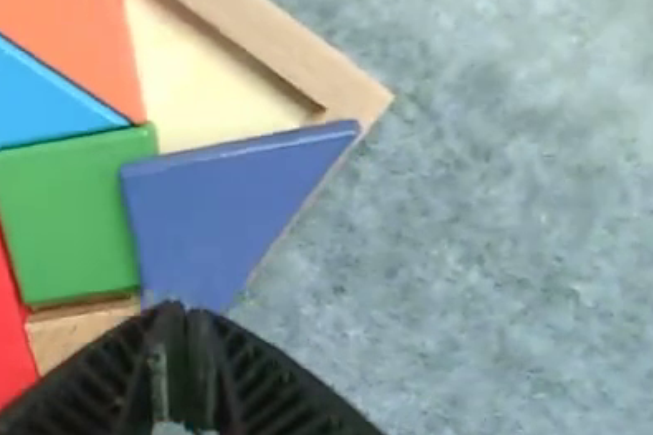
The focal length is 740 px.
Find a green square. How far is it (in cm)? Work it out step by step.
Position in the image: (57, 191)
Edge pixels: (68, 140), (95, 294)
Span in the image = sqrt((95 - 68)^2 + (294 - 140)^2) = 156 px
True span ≈ 3.5 cm
Depth = focal length * true span / span in the image = 740 * 3.5 / 156 = 16.6 cm
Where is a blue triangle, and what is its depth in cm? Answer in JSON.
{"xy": [12, 101], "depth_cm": 14.9}
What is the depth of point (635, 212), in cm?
16.5
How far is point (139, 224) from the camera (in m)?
0.153
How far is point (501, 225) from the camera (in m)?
0.166
